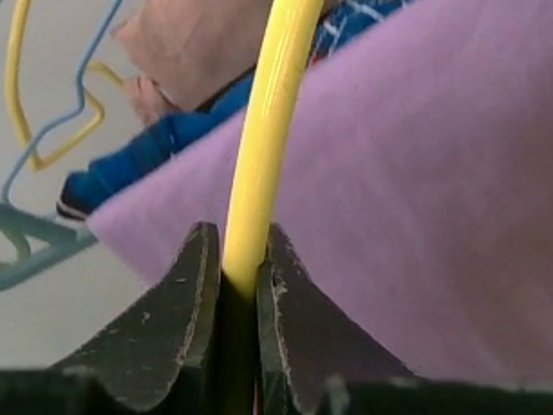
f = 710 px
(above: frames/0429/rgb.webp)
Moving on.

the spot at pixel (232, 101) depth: 25.9 cm
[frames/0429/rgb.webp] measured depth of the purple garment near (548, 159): 20.3 cm
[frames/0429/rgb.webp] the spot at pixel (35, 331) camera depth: 64.2 cm
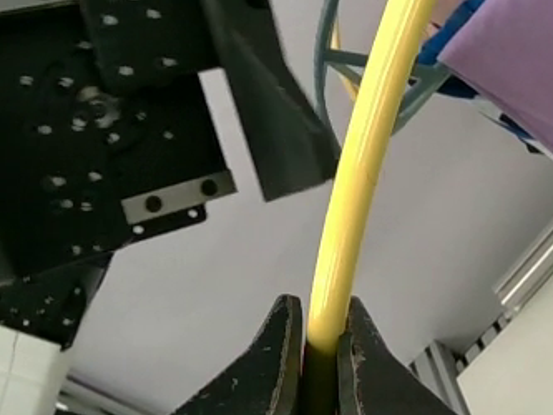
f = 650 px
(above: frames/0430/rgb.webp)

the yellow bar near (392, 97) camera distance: 9.9 cm
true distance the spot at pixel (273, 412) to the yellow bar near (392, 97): 5.0 cm
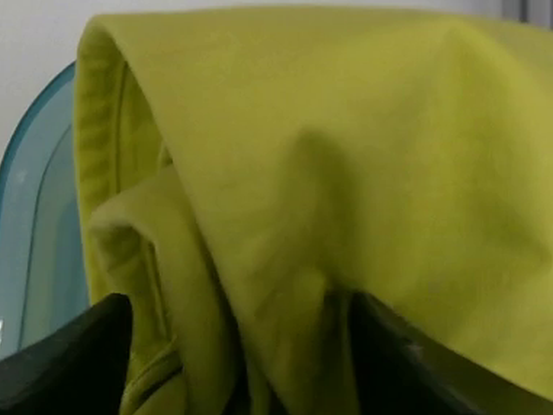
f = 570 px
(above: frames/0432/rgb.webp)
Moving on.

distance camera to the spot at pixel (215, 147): 13.1 cm
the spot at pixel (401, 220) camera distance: 14.8 cm
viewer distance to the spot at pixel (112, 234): 14.0 cm
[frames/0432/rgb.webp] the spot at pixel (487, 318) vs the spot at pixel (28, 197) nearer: the spot at pixel (487, 318)
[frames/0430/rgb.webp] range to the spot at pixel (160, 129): 23.2 cm
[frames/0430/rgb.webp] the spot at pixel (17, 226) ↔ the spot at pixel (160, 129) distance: 5.6 cm
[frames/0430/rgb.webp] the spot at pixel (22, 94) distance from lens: 22.1 cm
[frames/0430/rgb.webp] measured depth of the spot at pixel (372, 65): 10.0 cm
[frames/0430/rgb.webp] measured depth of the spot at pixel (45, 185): 21.5 cm
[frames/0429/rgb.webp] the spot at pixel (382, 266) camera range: 21.8 cm
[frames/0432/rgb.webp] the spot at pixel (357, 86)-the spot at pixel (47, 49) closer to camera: the spot at pixel (357, 86)
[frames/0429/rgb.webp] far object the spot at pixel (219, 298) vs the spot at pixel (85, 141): the spot at pixel (85, 141)
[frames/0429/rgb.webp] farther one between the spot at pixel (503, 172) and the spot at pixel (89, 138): the spot at pixel (89, 138)
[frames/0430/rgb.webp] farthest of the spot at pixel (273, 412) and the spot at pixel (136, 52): the spot at pixel (136, 52)
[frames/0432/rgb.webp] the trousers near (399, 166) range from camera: 14.9 cm
